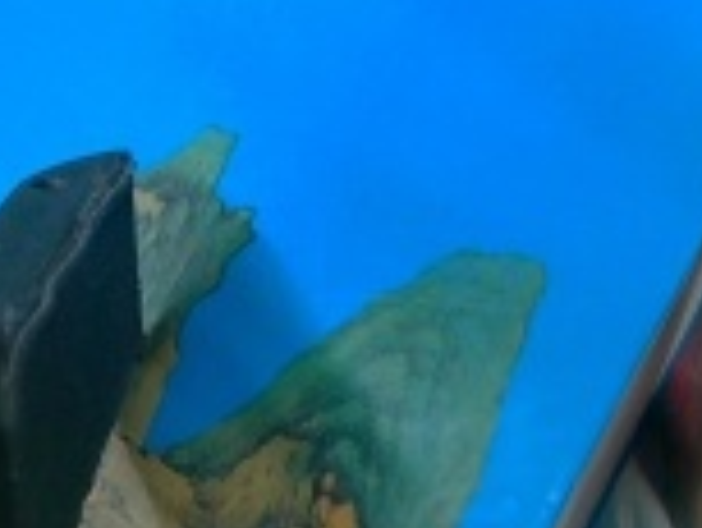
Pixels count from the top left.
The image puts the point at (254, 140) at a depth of 11.4 cm.
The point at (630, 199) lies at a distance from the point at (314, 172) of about 3.4 cm.
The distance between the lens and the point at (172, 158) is 11.7 cm.
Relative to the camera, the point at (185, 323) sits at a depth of 10.1 cm.
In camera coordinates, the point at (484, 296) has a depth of 9.4 cm.
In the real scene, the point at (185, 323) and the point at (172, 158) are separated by 2.5 cm, point to point.
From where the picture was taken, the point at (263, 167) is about 11.1 cm away.
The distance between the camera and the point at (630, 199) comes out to 9.5 cm.
